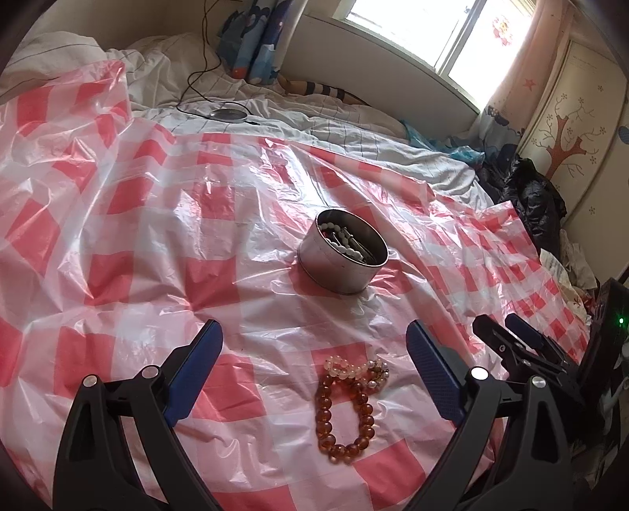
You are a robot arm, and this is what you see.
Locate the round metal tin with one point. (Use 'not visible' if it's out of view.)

(x=343, y=258)

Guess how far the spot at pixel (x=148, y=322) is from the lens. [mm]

158 mm

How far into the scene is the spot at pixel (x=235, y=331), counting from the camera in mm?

192 mm

